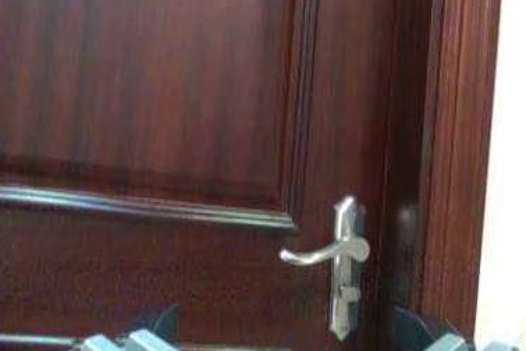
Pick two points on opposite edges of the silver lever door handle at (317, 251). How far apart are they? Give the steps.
Actual span ≈ 11.2 cm
Edge pixels: (280, 254), (369, 247)
Span in the image = √((369 − 280)² + (254 − 247)²) = 89 px
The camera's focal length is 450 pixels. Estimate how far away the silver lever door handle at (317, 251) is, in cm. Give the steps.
Distance = focal length × actual span ÷ span in the image = 450 × 11.2 ÷ 89 = 56.6 cm
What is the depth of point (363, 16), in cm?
61.1
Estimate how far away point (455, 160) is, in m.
0.512
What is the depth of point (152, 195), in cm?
56.6
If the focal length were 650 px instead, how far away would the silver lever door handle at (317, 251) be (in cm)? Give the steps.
Distance = focal length × actual span ÷ span in the image = 650 × 11.2 ÷ 89 = 81.8 cm
